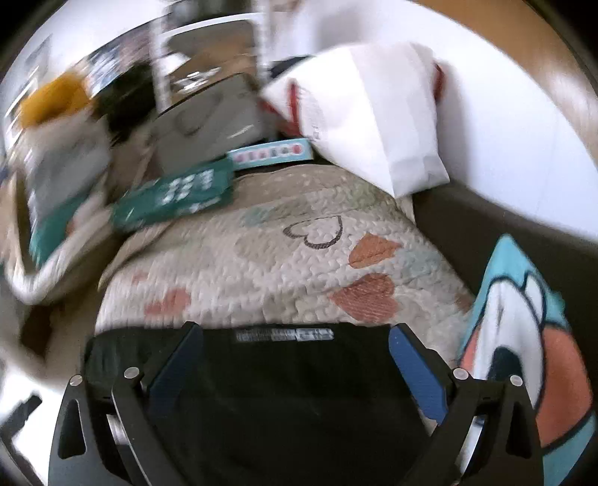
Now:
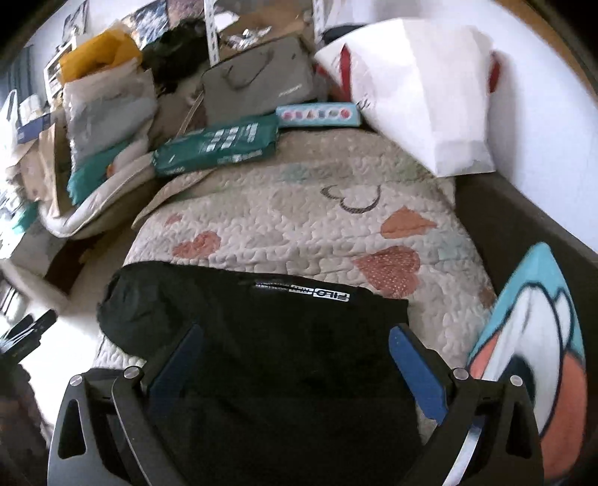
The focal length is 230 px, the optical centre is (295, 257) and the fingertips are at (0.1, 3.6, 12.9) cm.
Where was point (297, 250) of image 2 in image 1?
[271, 295]
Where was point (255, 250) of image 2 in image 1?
[229, 302]
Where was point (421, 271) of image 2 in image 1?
[396, 294]
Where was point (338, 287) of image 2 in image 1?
[319, 326]
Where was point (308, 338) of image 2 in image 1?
[296, 381]
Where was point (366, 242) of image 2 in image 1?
[338, 276]
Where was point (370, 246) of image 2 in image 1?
[343, 279]
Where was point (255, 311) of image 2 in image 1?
[239, 364]
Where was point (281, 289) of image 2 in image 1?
[263, 338]
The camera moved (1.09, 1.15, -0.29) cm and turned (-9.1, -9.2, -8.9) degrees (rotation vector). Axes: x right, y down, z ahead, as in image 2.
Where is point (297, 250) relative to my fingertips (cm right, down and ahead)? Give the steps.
Same point in image 1: (271, 295)
Lens distortion: small
Without the rotation = (271, 295) rotated by (9.1, 9.2, 8.9) degrees = (305, 257)
Shift in x = 305 − 297 = 8 px, too small to triangulate
Depth by eye ≈ 33.1 cm
Right of the camera = (x − centre x) × depth / focal length = (297 − 295) × 33.1 / 230 = 0.3 cm
Down from the camera = (y − centre y) × depth / focal length = (250 − 257) × 33.1 / 230 = -1.0 cm
From the fingertips = (right, down, depth) − fingertips = (0.3, -1.0, 33.1) − (0.1, 3.6, 12.9) = (0.2, -4.6, 20.2) cm
Between the fingers? no
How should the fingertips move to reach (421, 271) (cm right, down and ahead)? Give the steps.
Same point in image 1: (396, 294)
Lens distortion: too large to triangulate
Depth by eye ≈ 29.7 cm
Right of the camera ≈ 18.1 cm
Down from the camera ≈ 2.1 cm
From the fingertips = (right, down, depth) − fingertips = (18.1, 2.1, 29.7) − (0.1, 3.6, 12.9) = (18.0, -1.5, 16.8) cm
Between the fingers? no
